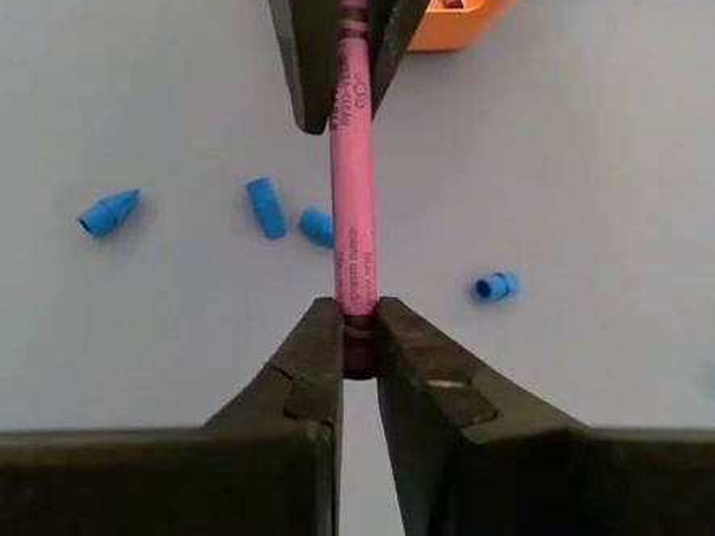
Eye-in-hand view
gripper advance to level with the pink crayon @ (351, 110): 1.2 centimeters.
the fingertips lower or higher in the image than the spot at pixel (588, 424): Higher.
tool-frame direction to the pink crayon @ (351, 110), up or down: Up.
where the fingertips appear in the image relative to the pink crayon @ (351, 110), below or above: Below.
